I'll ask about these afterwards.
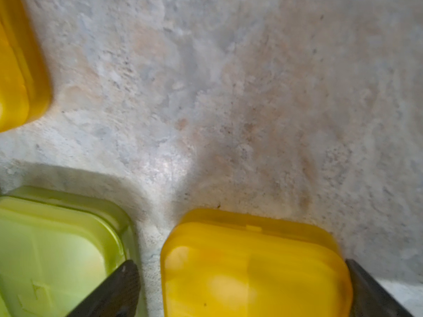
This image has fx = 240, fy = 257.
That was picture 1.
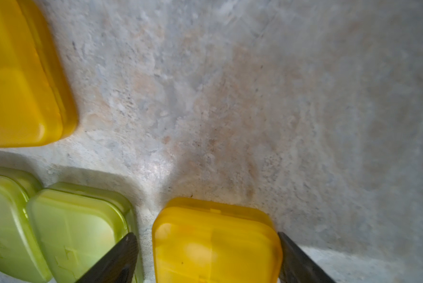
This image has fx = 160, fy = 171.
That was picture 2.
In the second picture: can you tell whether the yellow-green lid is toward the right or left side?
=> left
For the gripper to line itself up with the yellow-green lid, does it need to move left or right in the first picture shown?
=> left
